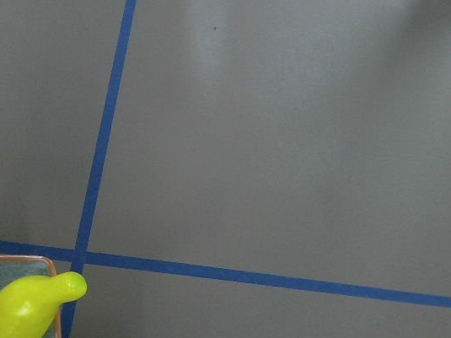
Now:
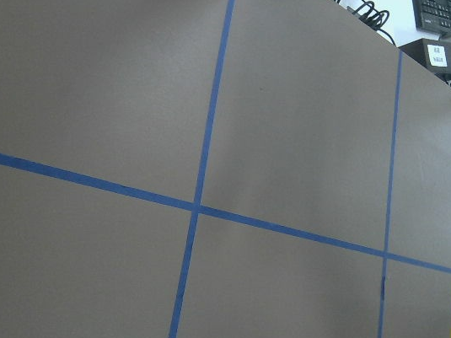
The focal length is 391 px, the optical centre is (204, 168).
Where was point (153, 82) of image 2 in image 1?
[408, 168]
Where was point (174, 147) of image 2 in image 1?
[447, 236]
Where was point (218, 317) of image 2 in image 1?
out of view
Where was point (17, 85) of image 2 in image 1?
[285, 203]
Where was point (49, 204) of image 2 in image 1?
[338, 324]
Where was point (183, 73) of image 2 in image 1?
[436, 151]
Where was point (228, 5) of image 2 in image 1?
out of view
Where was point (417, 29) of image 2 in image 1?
out of view
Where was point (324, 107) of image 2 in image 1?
out of view
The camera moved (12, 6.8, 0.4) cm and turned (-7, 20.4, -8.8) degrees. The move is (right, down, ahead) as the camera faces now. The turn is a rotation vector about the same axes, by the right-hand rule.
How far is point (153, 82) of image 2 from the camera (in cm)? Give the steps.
Same point in image 1: (408, 168)
Lens distortion: small
With the camera's turn undone = (408, 168) rotated by (7, -20.4, 8.8) degrees = (255, 140)
Parallax in x = 255 - 153 = 102 px
Pixels from centre = 255 - 204 = 51 px
Depth = (focal length * move right - pixels from centre * move ahead) / parallax = (391 * 12 - 51 * 0.4) / 102 = (4692 - 20.4) / 102 = 4671.6 / 102 = 45.8 cm
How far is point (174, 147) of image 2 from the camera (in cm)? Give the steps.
Same point in image 1: (447, 236)
Lens distortion: small
With the camera's turn undone = (447, 236) rotated by (7, -20.4, 8.8) degrees = (274, 203)
Parallax in x = 274 - 174 = 100 px
Pixels from centre = 274 - 204 = 70 px
Depth = (focal length * move right - pixels from centre * move ahead) / parallax = (391 * 12 - 70 * 0.4) / 100 = (4692 - 28) / 100 = 4664 / 100 = 46.6 cm
